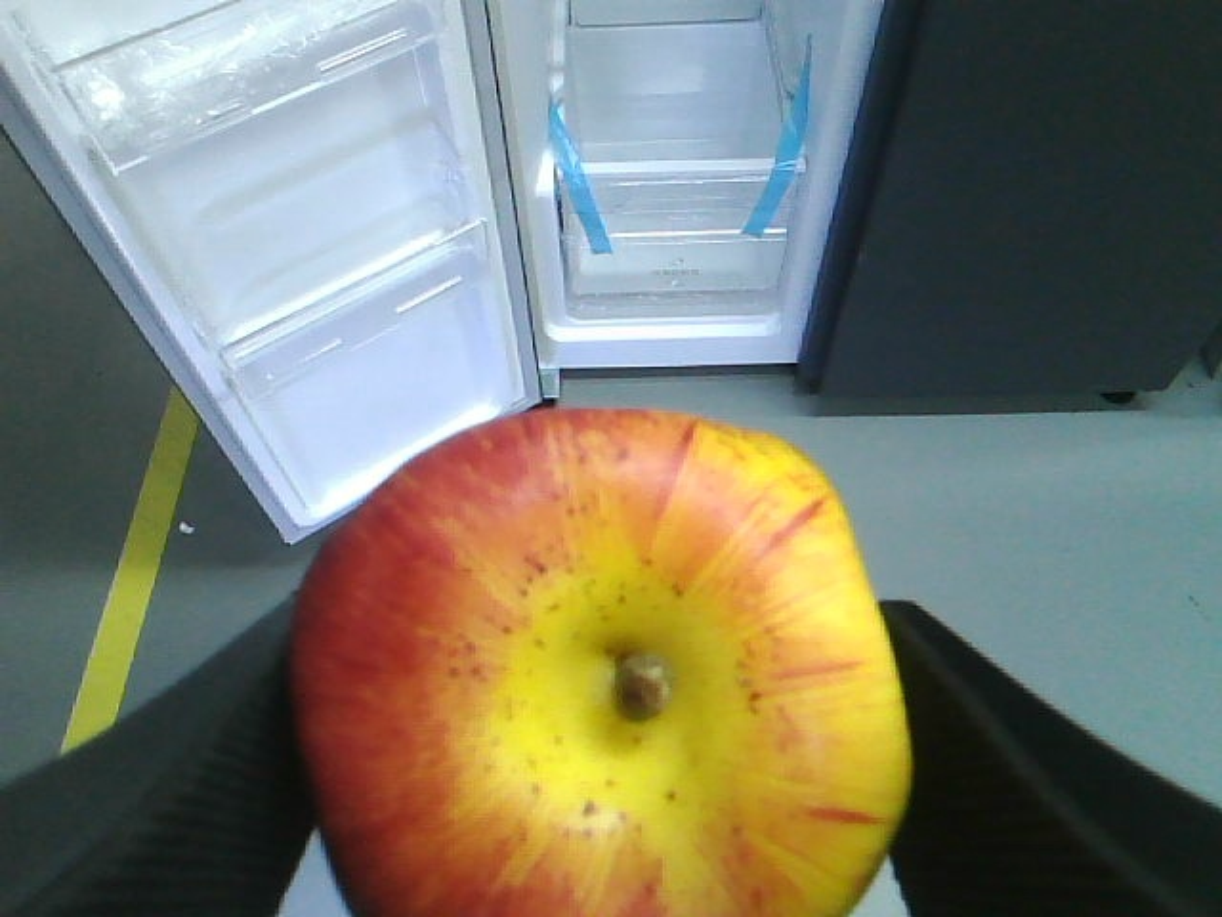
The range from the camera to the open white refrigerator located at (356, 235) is 0.892 m.
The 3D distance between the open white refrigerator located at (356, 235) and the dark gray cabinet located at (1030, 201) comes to 0.685 m.
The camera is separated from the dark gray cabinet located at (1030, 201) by 0.988 m.
